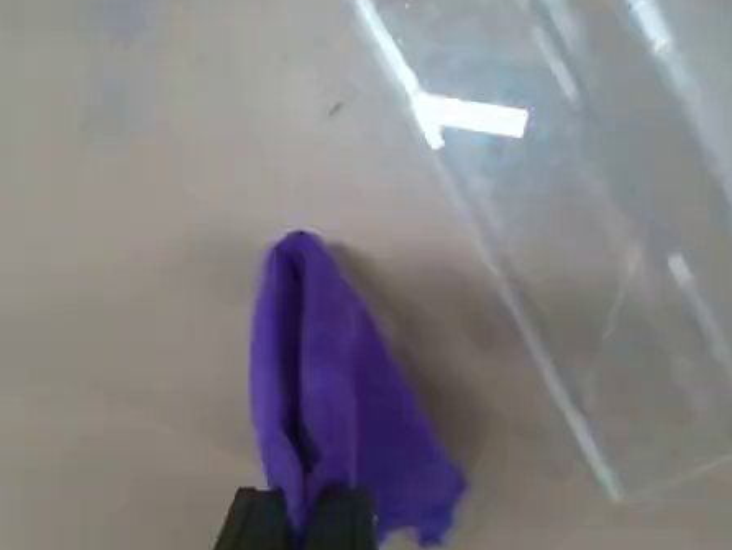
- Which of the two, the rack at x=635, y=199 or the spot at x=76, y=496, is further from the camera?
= spot at x=76, y=496
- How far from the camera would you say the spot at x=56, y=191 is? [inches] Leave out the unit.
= 14.1
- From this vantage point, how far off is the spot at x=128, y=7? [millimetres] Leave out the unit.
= 338
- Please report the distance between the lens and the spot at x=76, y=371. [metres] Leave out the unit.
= 0.374
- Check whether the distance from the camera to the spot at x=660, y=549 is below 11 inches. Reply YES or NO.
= NO
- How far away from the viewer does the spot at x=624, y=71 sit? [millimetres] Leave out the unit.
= 316
